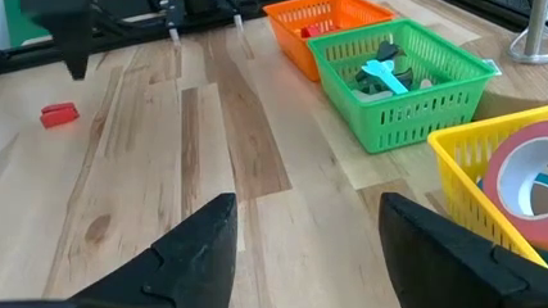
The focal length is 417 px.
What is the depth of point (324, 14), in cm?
57.0
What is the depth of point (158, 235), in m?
0.305
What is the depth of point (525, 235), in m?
0.194
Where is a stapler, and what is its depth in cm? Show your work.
Location: (59, 114)
Edge pixels: (40, 119), (76, 110)
Size in pixels = sqrt((76 - 40)^2 + (119 - 110)^2) = 37 px
True size ≈ 4.1 cm
Depth = focal length * true size / size in pixels = 417 * 4.1 / 37 = 46.2 cm
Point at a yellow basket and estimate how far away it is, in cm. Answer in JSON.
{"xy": [472, 163], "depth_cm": 26.9}
